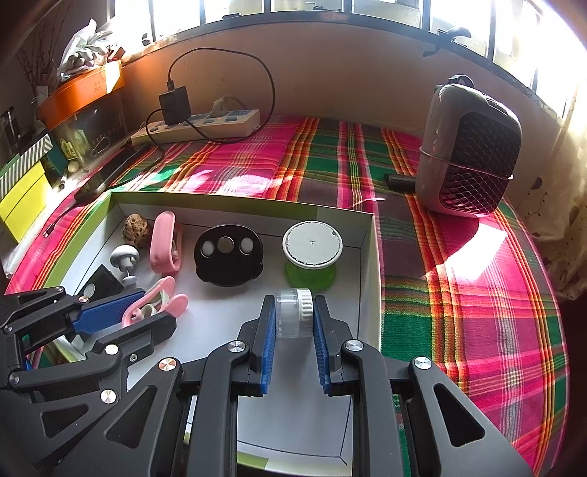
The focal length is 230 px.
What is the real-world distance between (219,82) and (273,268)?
1.366ft

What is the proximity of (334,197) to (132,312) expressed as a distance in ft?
0.623

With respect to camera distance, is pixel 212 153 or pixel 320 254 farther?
pixel 212 153

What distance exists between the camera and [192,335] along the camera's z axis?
0.123 metres

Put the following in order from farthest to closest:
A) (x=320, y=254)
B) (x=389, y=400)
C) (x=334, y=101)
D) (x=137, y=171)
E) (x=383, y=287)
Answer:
1. (x=334, y=101)
2. (x=137, y=171)
3. (x=383, y=287)
4. (x=320, y=254)
5. (x=389, y=400)

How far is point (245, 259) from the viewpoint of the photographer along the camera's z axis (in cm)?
14.1

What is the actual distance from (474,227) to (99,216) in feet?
1.269

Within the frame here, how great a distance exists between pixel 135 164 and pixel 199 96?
0.695 ft

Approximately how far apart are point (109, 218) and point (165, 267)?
4.33 inches

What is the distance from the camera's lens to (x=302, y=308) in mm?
103

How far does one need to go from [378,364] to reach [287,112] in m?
0.435

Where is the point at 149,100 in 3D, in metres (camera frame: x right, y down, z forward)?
(-0.346, -0.352, 0.379)

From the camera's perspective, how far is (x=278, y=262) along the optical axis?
158 millimetres

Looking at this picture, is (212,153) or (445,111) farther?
(212,153)

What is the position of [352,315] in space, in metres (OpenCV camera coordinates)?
(0.037, 0.042, 0.131)

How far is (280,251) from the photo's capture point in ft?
0.535

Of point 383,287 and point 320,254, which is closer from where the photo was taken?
point 320,254

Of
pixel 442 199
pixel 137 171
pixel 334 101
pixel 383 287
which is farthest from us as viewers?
pixel 334 101

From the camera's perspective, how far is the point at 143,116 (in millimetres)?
410

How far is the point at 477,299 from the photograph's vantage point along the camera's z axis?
133mm

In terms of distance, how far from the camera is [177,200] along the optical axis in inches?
6.40

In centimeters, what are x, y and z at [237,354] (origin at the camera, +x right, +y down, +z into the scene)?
(-2.0, 4.0, 7.4)

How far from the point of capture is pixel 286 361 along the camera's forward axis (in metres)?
0.115
